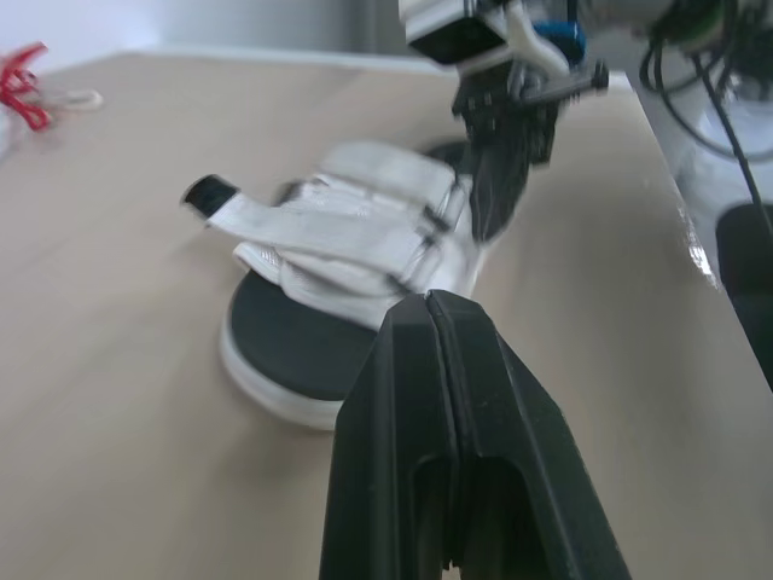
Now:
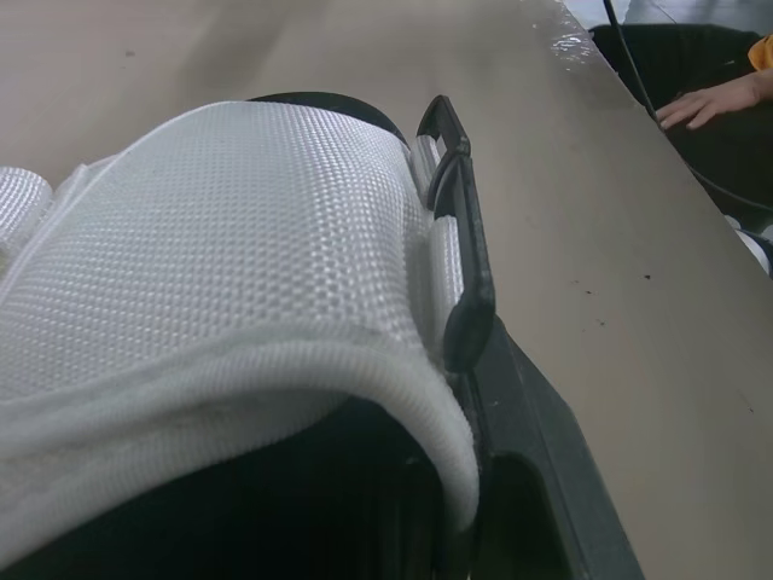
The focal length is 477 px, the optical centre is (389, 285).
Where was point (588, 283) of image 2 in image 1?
[642, 412]
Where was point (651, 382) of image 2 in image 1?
[672, 493]
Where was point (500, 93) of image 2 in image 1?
[608, 255]
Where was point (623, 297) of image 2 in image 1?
[668, 429]
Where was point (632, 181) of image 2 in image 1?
[703, 344]
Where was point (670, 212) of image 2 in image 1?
[731, 374]
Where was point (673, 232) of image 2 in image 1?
[728, 390]
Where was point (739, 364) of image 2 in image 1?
[756, 502]
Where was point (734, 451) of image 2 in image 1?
[729, 560]
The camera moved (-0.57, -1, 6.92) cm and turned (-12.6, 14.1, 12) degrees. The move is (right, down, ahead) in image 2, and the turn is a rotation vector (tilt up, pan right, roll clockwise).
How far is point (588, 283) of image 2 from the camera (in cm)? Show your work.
In image 1: (642, 412)
Lens distortion: small
With the camera's turn undone = (642, 412) rotated by (12.6, -14.1, -12) degrees = (511, 261)
Shift in x = 511 - 588 = -77 px
Pixels from centre = 511 - 389 = 122 px
Depth = (focal length * move right - pixels from centre * move ahead) / shift = (477 * (-0.57) - 122 * 6.92) / (-77) = (-271.89 - 844.24) / (-77) = -1116.13 / (-77) = 14.5 cm
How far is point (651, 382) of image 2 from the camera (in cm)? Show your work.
In image 1: (672, 493)
Lens distortion: small
With the camera's turn undone = (672, 493) rotated by (12.6, -14.1, -12) degrees = (542, 322)
Shift in x = 542 - 651 = -109 px
Pixels from centre = 542 - 389 = 153 px
Depth = (focal length * move right - pixels from centre * move ahead) / shift = (477 * (-0.57) - 153 * 6.92) / (-109) = (-271.89 - 1058.76) / (-109) = -1330.65 / (-109) = 12.2 cm
